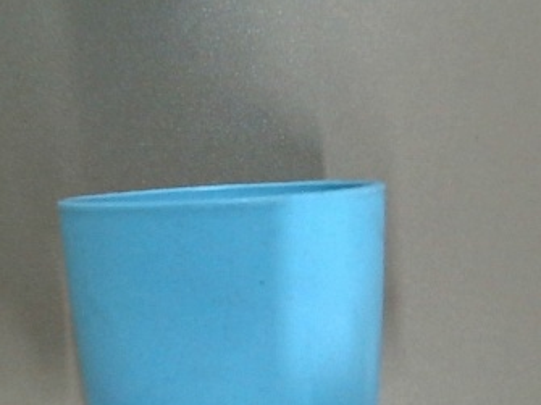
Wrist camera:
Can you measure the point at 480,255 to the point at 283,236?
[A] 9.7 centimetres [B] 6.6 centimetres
[A] 9.7 centimetres
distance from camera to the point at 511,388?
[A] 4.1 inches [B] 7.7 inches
[B] 7.7 inches
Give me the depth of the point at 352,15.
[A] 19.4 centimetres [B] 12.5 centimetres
[A] 19.4 centimetres
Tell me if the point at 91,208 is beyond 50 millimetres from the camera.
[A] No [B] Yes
[B] Yes
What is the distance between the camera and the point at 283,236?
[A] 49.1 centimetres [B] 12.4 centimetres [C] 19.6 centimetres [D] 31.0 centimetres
[B] 12.4 centimetres
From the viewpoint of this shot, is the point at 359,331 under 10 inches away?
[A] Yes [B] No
[A] Yes
